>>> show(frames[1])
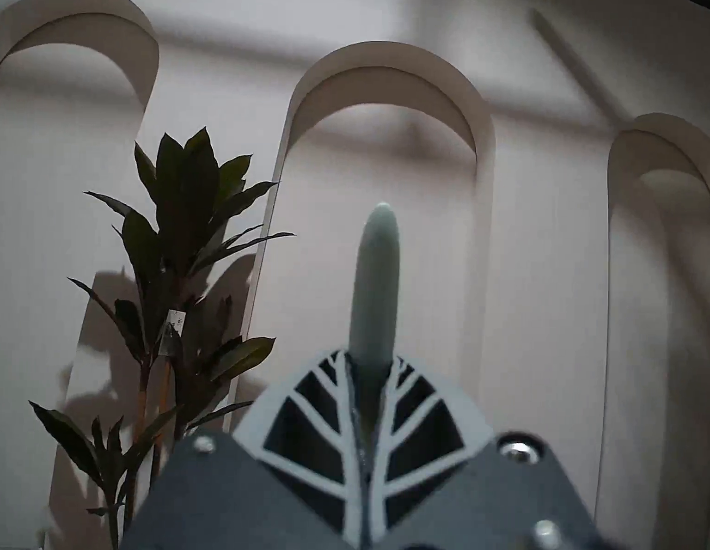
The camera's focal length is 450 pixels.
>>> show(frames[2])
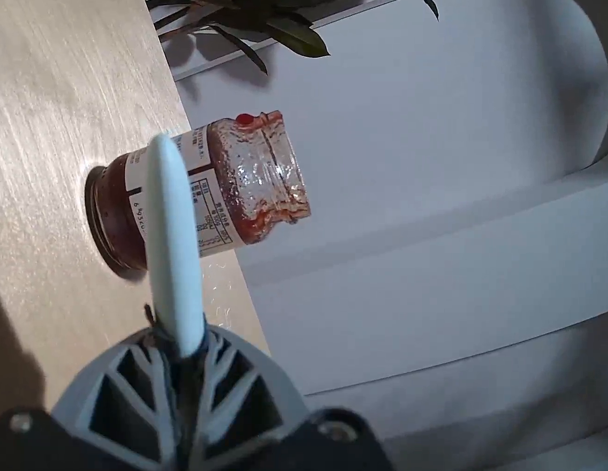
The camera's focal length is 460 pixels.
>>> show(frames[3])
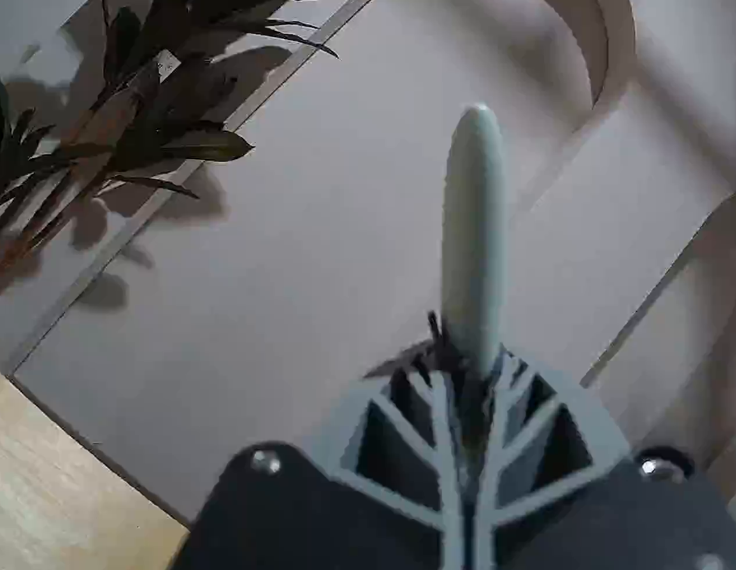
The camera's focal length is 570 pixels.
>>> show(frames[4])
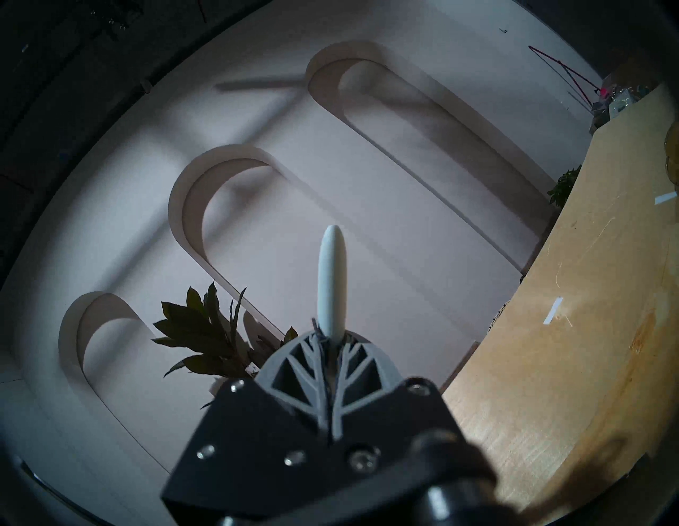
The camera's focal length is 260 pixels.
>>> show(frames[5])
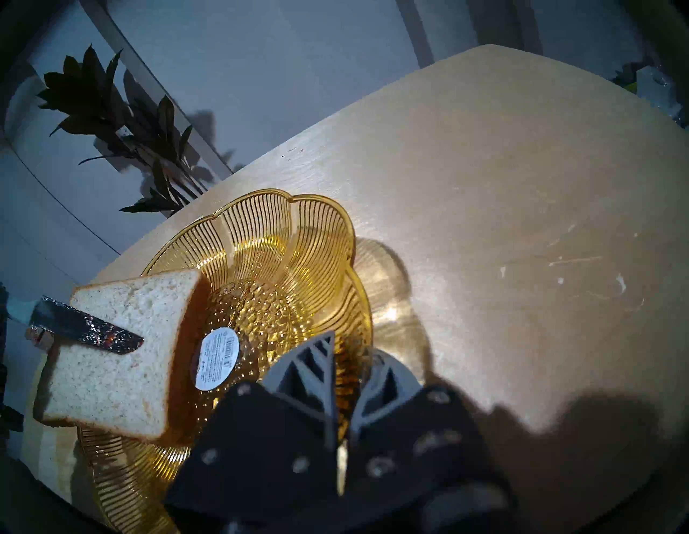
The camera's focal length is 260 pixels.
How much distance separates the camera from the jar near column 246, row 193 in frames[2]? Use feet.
0.6
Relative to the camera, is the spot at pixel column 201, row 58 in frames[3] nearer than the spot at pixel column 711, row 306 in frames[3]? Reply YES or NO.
YES.
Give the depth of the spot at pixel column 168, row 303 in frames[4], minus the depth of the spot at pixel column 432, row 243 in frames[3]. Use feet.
-2.3
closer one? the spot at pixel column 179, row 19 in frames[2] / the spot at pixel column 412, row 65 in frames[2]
spot at pixel column 179, row 19 in frames[2]
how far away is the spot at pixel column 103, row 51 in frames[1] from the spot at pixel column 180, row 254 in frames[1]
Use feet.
3.7
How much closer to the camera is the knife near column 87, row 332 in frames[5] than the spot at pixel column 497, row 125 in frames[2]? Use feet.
5.2
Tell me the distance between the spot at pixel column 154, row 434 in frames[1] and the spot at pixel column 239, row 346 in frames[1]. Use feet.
1.1
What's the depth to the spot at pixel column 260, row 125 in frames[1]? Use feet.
5.1
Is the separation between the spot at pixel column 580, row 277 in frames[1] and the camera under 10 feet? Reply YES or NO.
YES.
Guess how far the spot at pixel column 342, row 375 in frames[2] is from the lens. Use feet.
5.9
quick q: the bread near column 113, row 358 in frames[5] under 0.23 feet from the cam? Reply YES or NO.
NO.
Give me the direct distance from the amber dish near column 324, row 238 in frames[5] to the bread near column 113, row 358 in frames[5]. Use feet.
0.5
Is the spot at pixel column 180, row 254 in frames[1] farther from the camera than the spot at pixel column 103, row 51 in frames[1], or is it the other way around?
spot at pixel column 103, row 51 in frames[1]
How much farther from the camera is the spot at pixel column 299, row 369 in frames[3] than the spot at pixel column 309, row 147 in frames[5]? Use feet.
4.9
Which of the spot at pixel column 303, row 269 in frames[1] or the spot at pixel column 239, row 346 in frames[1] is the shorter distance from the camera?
spot at pixel column 239, row 346 in frames[1]
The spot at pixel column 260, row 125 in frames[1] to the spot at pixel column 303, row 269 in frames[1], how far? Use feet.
1.8
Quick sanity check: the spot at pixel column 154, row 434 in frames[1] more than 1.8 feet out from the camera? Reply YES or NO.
YES.
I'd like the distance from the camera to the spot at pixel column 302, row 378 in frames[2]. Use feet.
5.9
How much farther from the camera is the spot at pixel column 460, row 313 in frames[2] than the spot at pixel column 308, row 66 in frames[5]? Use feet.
1.3
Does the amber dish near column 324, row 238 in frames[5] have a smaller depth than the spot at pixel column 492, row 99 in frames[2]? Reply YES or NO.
YES.
